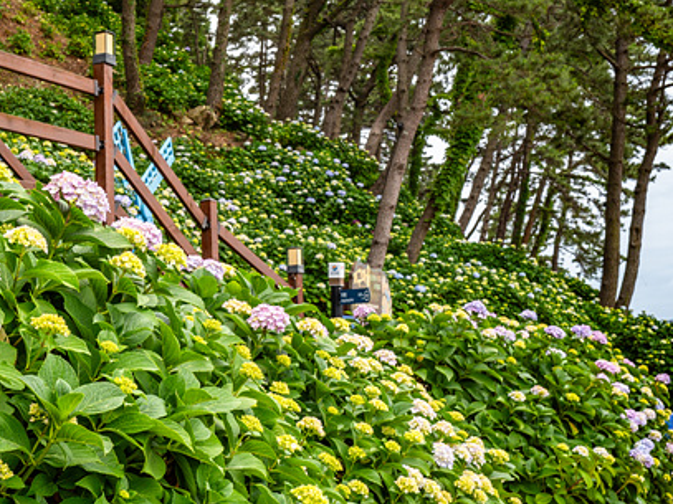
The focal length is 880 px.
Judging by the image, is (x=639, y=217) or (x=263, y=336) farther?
(x=639, y=217)

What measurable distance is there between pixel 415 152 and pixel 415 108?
13279mm

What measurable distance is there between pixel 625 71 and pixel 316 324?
19.2 metres

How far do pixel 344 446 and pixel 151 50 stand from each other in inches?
731

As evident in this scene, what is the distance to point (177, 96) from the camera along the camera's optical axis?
19.8 m

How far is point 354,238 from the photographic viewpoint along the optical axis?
1680 centimetres

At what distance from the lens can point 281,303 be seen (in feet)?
10.8

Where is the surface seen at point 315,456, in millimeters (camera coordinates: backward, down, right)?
(-2666, 622, -70)

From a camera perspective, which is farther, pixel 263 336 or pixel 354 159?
pixel 354 159

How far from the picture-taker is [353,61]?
2606 centimetres

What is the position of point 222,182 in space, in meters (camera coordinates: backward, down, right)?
(-16.47, -1.29, -2.16)

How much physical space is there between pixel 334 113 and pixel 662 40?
37.0 ft

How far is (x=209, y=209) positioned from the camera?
22.8 ft

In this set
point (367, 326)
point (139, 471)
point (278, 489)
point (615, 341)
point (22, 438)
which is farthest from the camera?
point (615, 341)

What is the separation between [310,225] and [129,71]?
4859 mm

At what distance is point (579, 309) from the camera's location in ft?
51.2

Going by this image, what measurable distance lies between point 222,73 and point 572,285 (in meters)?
8.98

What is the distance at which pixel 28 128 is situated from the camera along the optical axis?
190 inches

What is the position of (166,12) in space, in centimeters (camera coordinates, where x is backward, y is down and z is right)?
(-2921, -790, -569)

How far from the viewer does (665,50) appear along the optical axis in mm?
20069

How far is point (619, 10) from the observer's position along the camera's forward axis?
15343 millimetres

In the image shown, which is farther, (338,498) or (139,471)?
(338,498)

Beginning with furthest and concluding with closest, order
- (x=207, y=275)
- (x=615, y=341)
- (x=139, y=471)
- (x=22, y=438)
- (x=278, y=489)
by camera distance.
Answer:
1. (x=615, y=341)
2. (x=207, y=275)
3. (x=278, y=489)
4. (x=139, y=471)
5. (x=22, y=438)
